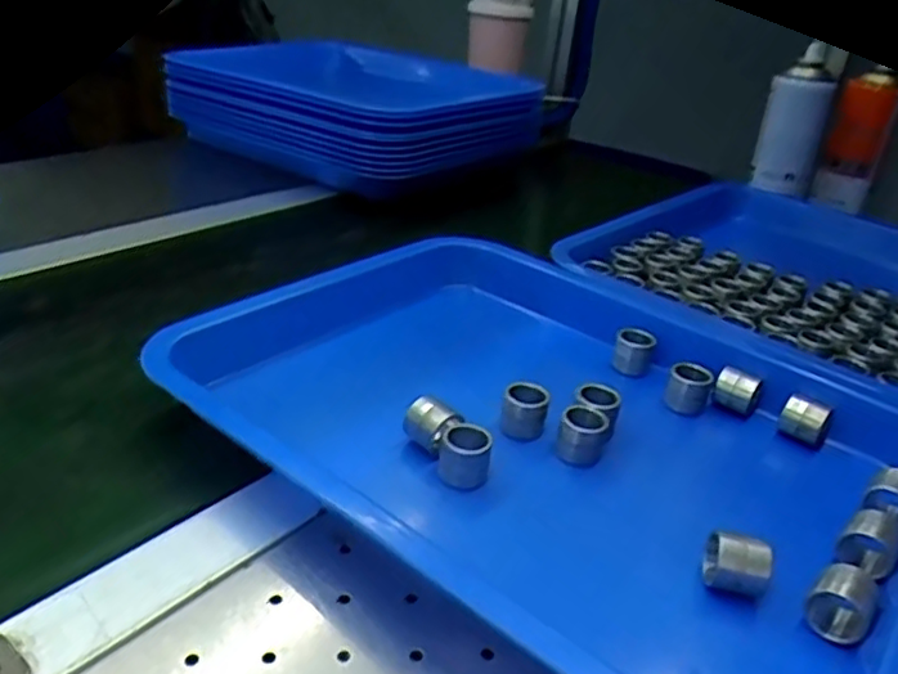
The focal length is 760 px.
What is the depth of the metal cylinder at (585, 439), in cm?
41.4
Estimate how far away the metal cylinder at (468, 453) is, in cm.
38.8
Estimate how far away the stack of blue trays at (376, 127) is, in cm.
93.0
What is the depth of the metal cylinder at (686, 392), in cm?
47.0
